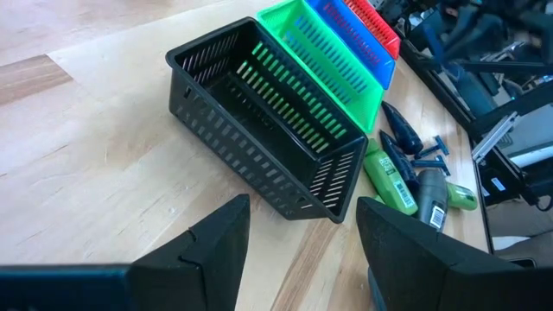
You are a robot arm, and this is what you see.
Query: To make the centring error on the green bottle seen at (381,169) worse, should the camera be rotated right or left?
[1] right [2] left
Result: 2
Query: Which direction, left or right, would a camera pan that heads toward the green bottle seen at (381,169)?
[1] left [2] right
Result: 2
